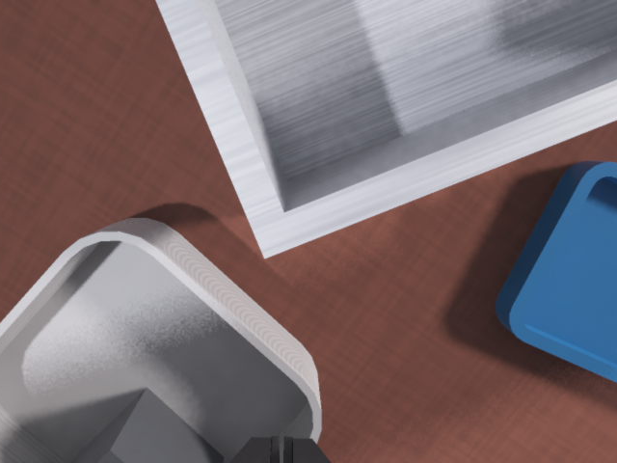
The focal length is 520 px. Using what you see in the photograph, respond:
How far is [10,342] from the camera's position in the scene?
18.1 cm

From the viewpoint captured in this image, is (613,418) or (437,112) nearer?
(437,112)

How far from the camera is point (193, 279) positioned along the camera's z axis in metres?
0.154

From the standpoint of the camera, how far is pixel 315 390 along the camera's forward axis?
0.166m

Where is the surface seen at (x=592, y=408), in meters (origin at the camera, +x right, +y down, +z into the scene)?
(0.103, 0.064, 0.195)

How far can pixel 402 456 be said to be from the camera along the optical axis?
0.643 feet

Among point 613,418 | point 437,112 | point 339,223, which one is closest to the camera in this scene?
point 339,223

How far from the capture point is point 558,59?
0.558 ft

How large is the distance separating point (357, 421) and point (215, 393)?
53 millimetres

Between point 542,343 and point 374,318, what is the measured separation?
0.055 metres

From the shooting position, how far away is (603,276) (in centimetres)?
18.3

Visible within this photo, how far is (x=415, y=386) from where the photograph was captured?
0.627 ft

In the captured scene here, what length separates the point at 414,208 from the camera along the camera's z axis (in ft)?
0.591

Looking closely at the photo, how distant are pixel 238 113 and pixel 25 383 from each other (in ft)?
0.476

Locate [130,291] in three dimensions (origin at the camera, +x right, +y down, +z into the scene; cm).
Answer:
(-6.2, 2.1, 17.9)

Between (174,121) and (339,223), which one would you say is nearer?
(339,223)

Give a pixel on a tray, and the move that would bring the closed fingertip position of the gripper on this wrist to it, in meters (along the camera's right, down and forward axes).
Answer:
(125, 347), offset (-0.059, -0.001, 0.081)

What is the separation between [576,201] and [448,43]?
2.52 inches
